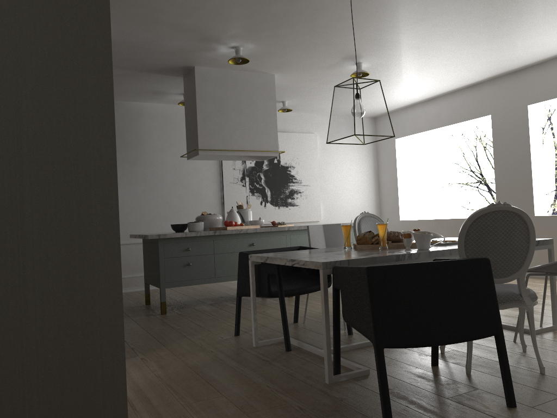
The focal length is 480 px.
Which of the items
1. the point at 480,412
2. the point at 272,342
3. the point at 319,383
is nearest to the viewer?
the point at 480,412

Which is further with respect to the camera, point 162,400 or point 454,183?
point 454,183

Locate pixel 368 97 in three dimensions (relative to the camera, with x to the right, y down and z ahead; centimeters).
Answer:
(121, -150, 647)

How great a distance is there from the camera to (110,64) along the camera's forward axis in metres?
0.73

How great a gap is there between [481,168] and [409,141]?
1.47 metres

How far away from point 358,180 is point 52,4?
7142 millimetres

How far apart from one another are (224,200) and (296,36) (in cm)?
289

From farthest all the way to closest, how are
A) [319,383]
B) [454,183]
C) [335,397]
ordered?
[454,183] → [319,383] → [335,397]

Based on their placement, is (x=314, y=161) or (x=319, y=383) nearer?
(x=319, y=383)

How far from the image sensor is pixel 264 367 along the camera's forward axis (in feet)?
8.57

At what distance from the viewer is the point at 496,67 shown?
5419 millimetres

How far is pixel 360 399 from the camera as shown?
209cm

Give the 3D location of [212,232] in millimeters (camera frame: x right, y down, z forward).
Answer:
(-605, 213, 4454)

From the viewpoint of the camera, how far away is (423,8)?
12.3ft

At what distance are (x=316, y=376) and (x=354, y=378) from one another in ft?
0.63

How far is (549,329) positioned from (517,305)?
3.25ft

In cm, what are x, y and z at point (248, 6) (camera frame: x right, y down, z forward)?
(-22, -149, 355)

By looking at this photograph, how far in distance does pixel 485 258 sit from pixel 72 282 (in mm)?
1787

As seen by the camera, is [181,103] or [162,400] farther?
[181,103]

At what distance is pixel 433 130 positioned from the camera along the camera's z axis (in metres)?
6.83

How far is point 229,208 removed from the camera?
659 cm

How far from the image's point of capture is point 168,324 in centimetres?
389

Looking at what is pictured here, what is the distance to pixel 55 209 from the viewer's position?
2.26 feet
